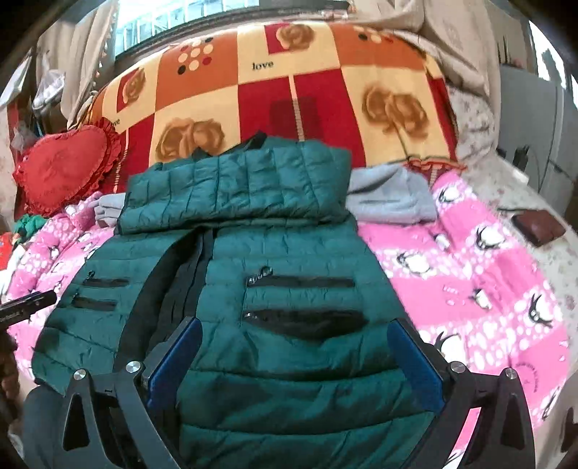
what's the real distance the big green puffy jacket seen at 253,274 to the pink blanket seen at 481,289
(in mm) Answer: 313 millimetres
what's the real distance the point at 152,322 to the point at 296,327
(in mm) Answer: 137 millimetres
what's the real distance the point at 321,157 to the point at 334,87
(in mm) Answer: 240 millimetres
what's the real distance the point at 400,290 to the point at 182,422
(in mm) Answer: 258 millimetres
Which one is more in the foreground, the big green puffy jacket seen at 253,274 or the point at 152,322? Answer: The point at 152,322
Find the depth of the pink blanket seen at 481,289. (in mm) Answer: 230 millimetres
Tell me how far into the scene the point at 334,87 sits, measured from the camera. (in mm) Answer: 414 millimetres
